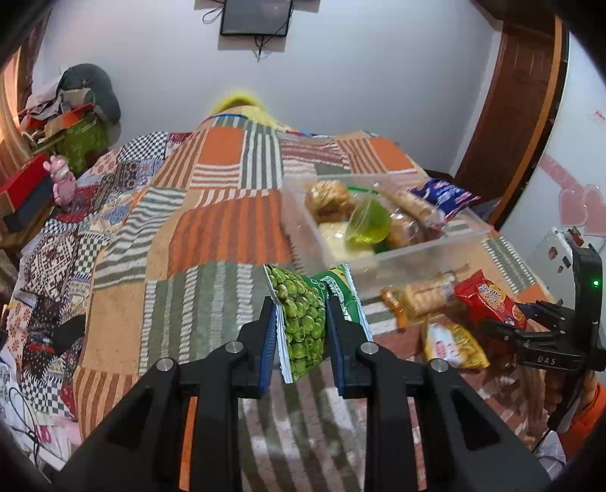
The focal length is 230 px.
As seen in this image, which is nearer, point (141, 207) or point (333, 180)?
point (333, 180)

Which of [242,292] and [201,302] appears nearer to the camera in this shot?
[201,302]

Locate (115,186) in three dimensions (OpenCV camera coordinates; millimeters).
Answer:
(-640, -198, 583)

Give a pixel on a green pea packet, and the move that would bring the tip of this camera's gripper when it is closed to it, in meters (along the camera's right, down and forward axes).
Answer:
(303,318), offset (0.000, 0.000, -0.025)

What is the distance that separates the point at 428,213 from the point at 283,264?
0.18m

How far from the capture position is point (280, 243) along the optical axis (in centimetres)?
30.1

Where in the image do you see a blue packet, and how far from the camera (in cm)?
[447,195], 26.9 cm

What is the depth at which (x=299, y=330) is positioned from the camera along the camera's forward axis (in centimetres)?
10.3

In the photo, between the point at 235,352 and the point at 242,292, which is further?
the point at 242,292

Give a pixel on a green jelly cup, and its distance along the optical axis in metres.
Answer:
[369, 223], 0.230 metres

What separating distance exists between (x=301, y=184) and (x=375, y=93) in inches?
62.82

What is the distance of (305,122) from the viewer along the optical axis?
1.47 m

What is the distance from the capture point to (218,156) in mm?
550

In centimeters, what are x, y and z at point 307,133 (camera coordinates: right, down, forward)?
(1.7, -42.7, 82.4)

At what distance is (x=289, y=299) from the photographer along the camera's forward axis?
105 mm

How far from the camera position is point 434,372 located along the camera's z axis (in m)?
0.06

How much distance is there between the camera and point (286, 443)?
0.440 feet

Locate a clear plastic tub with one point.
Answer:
(428, 251)

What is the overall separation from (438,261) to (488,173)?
2.15 m

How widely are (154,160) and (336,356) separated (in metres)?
0.96

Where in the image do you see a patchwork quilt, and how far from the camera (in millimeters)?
(212, 242), 277 millimeters

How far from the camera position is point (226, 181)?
0.51m
